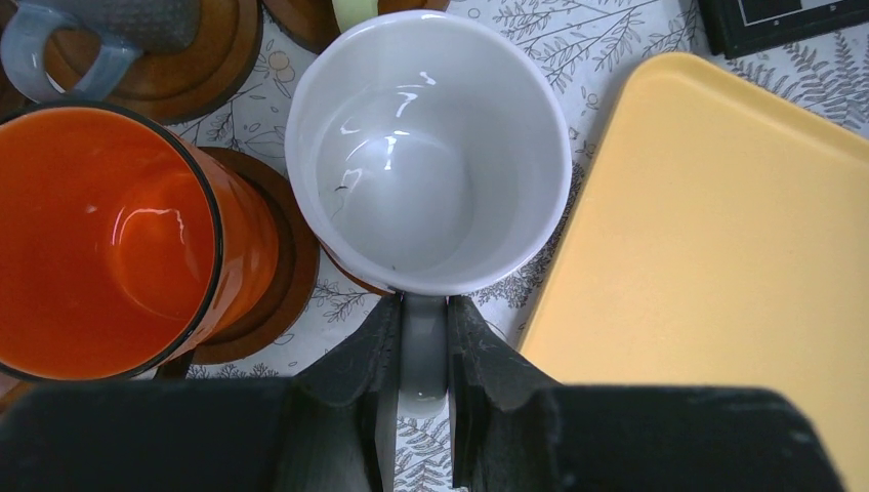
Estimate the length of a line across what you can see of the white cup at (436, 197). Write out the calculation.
Real size ~ 8.0 cm
Edge pixels: (329, 251), (567, 133)
Size in the image = sqrt((567 - 329)**2 + (251 - 133)**2) = 266 px
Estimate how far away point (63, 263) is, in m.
0.174
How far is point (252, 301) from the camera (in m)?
0.194
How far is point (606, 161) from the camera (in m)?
0.248
